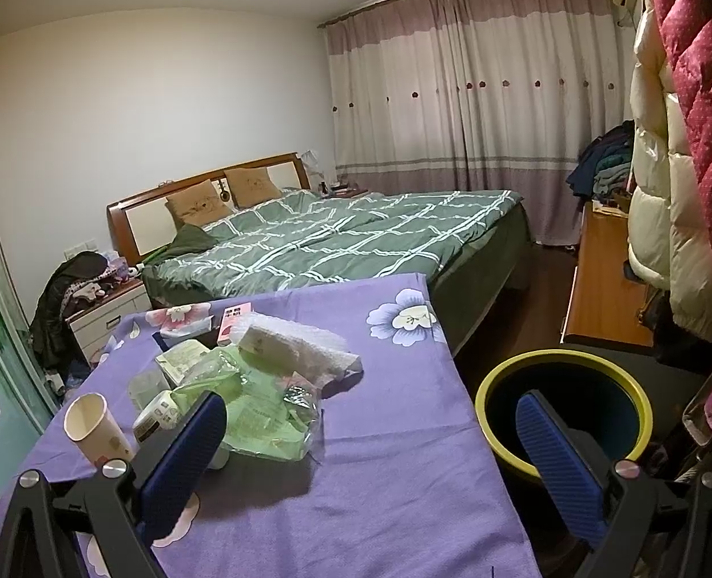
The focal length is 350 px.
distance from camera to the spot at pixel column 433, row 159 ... 3.14 m
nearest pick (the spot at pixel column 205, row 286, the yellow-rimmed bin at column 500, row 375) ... the yellow-rimmed bin at column 500, row 375
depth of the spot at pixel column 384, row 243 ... 1.46 m
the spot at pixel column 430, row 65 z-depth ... 2.76 m
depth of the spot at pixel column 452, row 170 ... 3.07 m
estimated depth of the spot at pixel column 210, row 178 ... 2.60 m
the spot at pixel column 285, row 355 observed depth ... 0.39 m
